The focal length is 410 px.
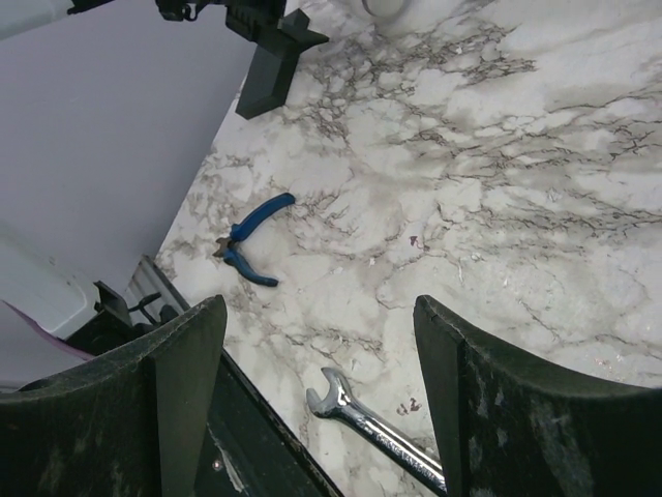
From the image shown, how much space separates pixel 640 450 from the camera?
1.73 inches

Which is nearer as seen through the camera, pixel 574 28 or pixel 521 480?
pixel 521 480

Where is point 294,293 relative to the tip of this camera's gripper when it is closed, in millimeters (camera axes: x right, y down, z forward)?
(-37, 26, 291)

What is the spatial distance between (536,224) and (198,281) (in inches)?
18.51

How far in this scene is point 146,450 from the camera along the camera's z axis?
0.283 ft

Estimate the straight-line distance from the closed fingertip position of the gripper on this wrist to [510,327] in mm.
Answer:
180

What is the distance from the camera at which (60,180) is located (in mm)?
659

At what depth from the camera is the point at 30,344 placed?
0.711 metres

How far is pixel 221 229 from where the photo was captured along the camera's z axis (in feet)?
1.971

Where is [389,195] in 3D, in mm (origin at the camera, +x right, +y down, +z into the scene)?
(53, -54, 392)

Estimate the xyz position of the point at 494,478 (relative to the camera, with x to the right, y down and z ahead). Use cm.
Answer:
(3.1, 4.3, 7.7)

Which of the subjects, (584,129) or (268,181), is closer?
(584,129)

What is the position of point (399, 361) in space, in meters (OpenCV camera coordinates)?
(0.052, 0.088, 0.324)

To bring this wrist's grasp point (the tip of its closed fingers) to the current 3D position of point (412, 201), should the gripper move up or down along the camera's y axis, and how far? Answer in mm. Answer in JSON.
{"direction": "up", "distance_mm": 65}

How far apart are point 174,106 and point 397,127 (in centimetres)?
48.8

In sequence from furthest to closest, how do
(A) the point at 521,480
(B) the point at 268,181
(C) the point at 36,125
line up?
(C) the point at 36,125 > (B) the point at 268,181 > (A) the point at 521,480

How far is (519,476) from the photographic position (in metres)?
0.069

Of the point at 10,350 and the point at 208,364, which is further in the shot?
the point at 10,350

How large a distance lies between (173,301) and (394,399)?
422mm

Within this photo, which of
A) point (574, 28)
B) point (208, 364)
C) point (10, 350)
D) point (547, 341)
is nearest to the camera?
point (208, 364)

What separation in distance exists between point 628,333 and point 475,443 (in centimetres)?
19.9

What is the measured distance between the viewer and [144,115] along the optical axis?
70.2cm

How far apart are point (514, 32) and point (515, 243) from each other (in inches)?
7.89

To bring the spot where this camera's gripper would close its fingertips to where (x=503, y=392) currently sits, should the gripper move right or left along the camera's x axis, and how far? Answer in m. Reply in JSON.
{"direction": "right", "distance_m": 0.036}

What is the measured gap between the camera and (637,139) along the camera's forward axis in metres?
0.259

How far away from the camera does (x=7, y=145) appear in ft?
1.988

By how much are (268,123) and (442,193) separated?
1.161 ft
